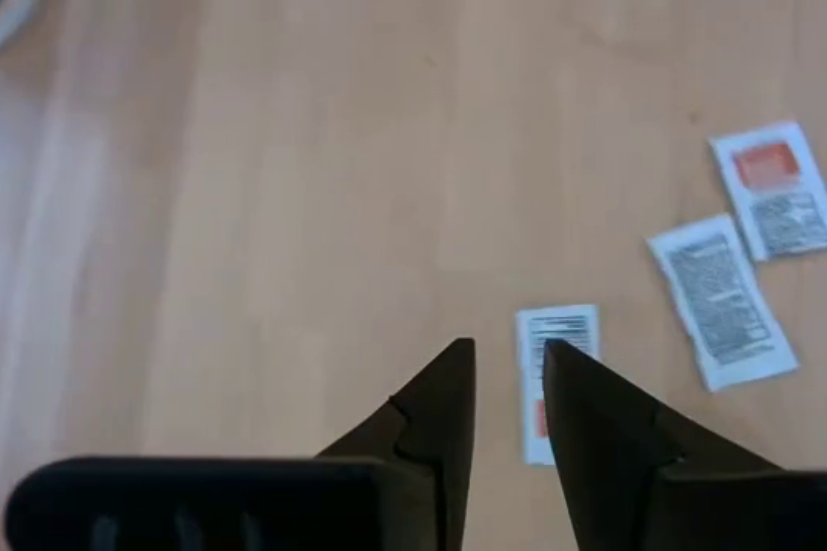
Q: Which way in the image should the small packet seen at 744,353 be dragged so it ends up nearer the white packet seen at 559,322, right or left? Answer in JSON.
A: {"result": "left"}
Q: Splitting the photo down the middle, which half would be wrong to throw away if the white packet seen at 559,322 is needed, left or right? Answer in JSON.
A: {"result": "right"}
